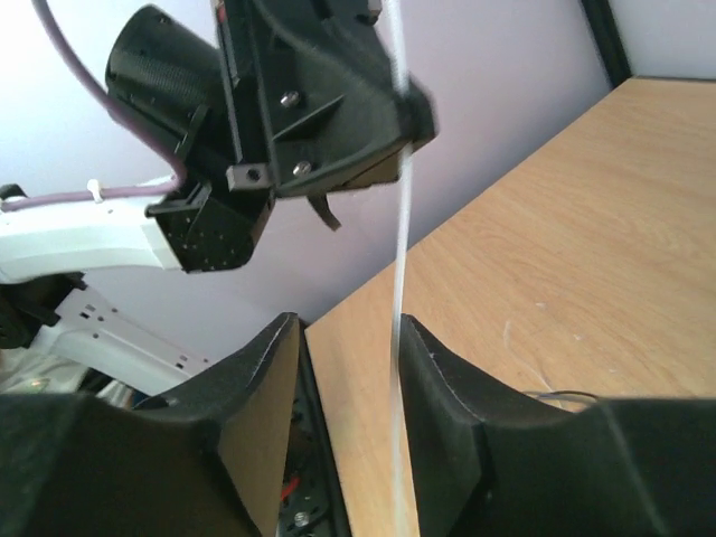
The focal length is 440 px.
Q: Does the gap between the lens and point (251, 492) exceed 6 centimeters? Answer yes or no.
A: Yes.
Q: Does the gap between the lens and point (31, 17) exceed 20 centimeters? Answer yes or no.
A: Yes.
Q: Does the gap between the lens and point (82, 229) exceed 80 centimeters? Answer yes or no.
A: No.
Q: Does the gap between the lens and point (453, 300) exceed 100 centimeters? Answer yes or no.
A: No.
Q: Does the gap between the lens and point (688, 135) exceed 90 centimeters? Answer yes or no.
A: No.
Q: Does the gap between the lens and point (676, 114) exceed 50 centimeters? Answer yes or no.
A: Yes.
